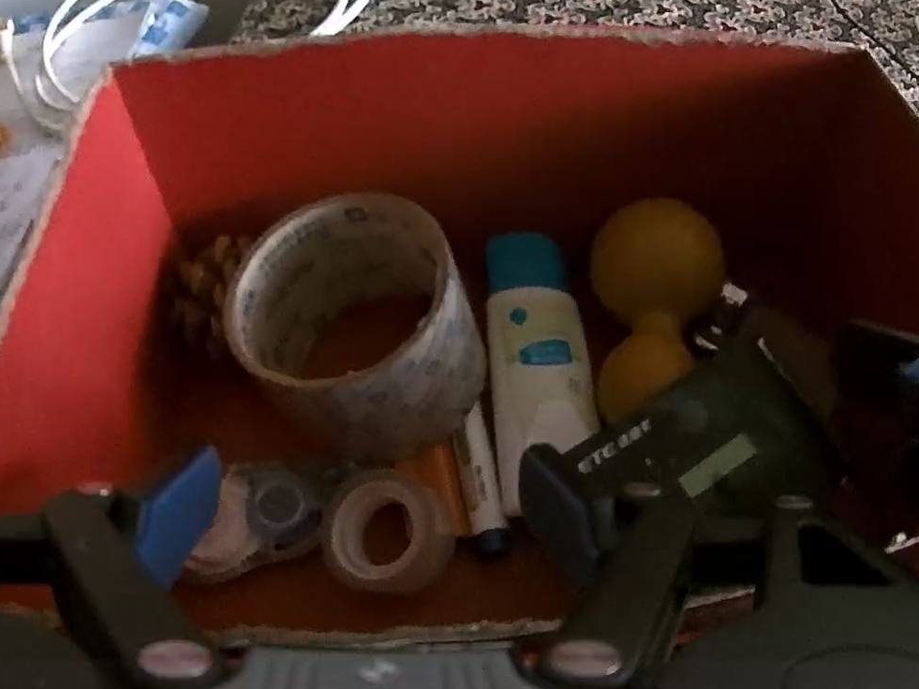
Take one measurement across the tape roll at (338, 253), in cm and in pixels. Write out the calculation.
Actual span ≈ 9.6 cm
Opposite edges: (305, 208), (401, 457)
Span in the image = √((401 − 305)² + (457 − 208)²) = 267 px
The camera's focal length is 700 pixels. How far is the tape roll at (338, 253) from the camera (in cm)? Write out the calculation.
Distance = focal length × actual span ÷ span in the image = 700 × 9.6 ÷ 267 = 25.2 cm
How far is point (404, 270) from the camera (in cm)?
27.6
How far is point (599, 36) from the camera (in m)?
0.217
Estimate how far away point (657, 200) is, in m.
0.262
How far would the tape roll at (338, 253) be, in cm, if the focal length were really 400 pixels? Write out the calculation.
Distance = focal length × actual span ÷ span in the image = 400 × 9.6 ÷ 267 = 14.4 cm
